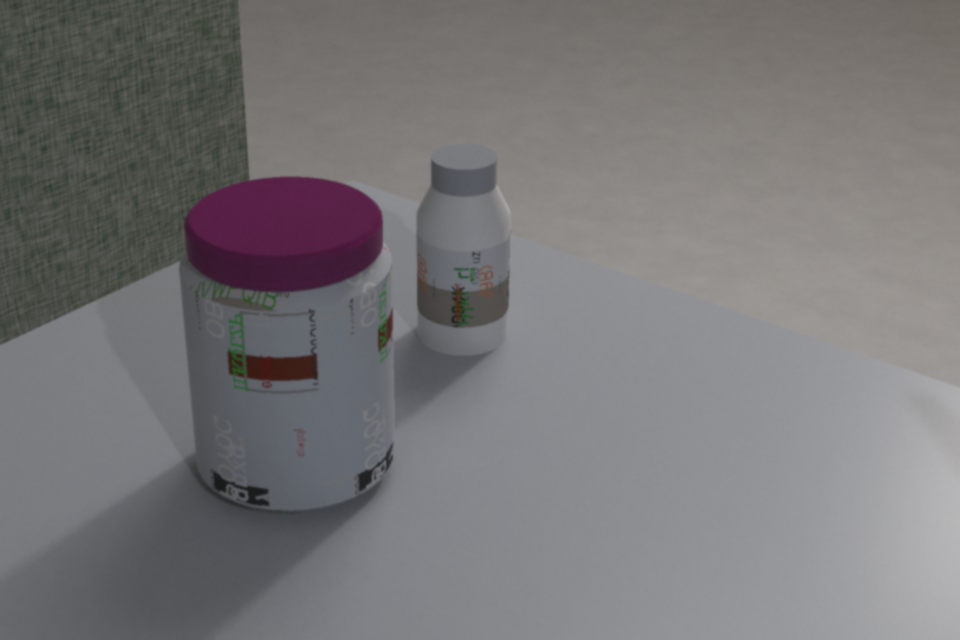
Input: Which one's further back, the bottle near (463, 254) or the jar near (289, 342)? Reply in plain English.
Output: As for the bottle near (463, 254) and the jar near (289, 342), the farther away is the bottle.
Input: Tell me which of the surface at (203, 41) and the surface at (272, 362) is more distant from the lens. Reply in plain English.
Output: Comparing how far the surface at (203, 41) and the surface at (272, 362) are from the camera, the farther is the surface at (203, 41).
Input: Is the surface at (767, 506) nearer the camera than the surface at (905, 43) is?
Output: yep
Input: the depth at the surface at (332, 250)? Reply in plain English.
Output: The surface at (332, 250) sits 56.3 centimetres from the camera.
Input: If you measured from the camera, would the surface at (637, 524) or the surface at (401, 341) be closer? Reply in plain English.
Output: The nearer to the camera, of the surface at (637, 524) and the surface at (401, 341), is the surface at (637, 524).
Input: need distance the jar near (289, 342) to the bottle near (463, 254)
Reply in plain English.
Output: Measured in 3D, the distance from the jar near (289, 342) to the bottle near (463, 254) is 14.8 centimetres.
